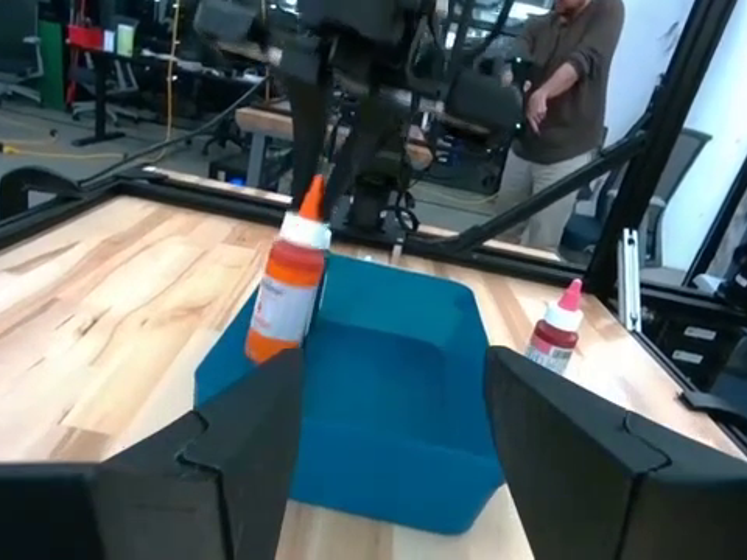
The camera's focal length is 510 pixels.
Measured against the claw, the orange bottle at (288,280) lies left.
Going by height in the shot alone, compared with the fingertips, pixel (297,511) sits lower.
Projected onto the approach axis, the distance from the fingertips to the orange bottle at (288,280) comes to 19.1 cm.
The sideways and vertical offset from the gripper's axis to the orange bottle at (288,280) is 4.9 cm left and 4.7 cm down.
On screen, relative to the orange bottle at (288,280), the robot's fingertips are lower.
